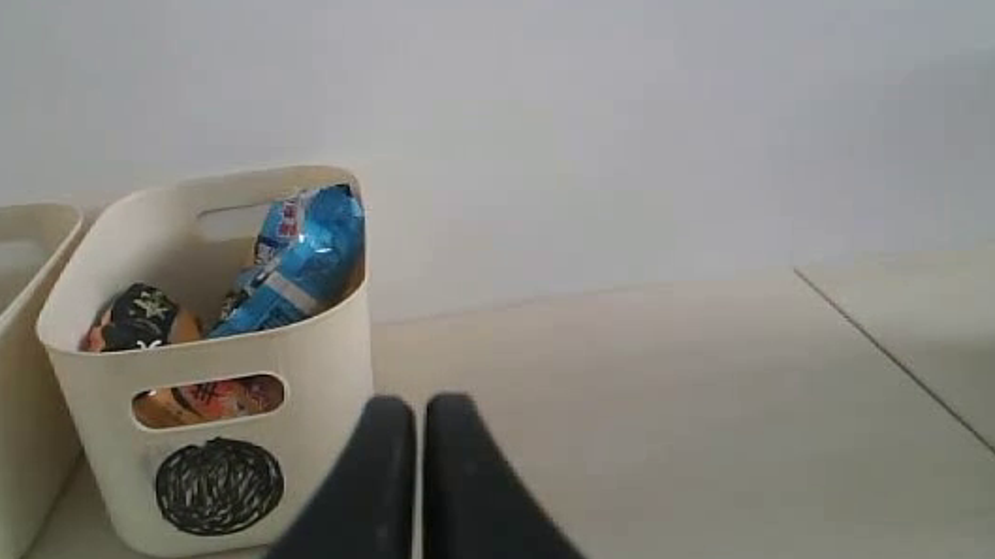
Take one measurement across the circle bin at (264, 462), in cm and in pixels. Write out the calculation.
Real size ≈ 16.0 cm
Opposite edges: (62, 383), (370, 345)
Apparent size = √((370 − 62)² + (383 − 345)²) = 310 px
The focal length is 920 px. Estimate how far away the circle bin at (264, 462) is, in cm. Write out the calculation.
Distance from the camera = focal length × real size ÷ apparent size = 920 × 16.0 ÷ 310 = 47.5 cm
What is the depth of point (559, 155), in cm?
72.0
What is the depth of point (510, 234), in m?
0.744
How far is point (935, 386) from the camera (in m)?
0.612
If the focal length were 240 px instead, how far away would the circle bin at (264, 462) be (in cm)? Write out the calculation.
Distance from the camera = focal length × real size ÷ apparent size = 240 × 16.0 ÷ 310 = 12.4 cm
